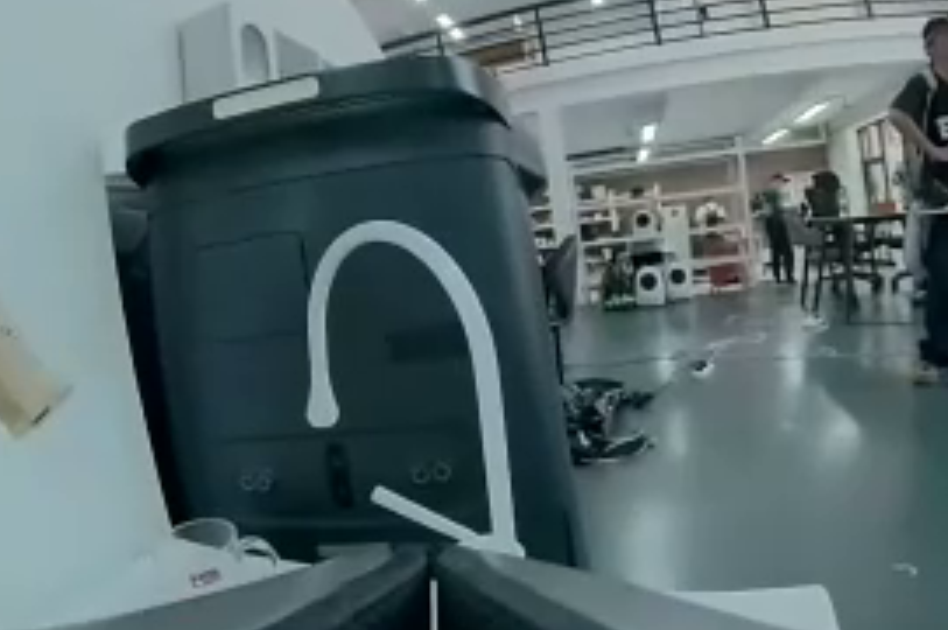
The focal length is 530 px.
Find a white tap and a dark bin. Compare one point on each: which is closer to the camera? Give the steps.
White tap: at (397, 232), depth ≈ 36.4 cm
Dark bin: at (257, 176), depth ≈ 61.4 cm
Compare the depths: 36.4 < 61.4
Closer to the camera: white tap
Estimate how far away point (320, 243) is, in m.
0.615
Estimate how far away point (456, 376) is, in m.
0.614
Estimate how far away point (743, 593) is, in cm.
36.7
